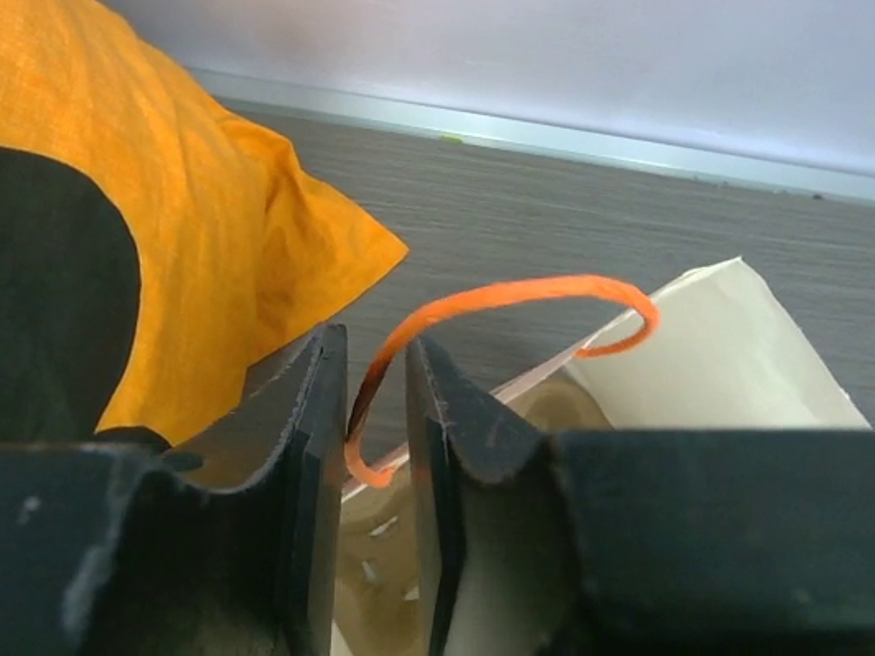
- Along the line the hand is pointing, how far ahead of the fingertips does the open bag at x=717, y=343 lie?
(a) 16 millimetres (b) 27 millimetres (c) 79 millimetres (d) 46 millimetres
- (d)
- From the wrist camera, does the open bag at x=717, y=343 show up left or right of the gripper?
(a) right (b) left
- (a)
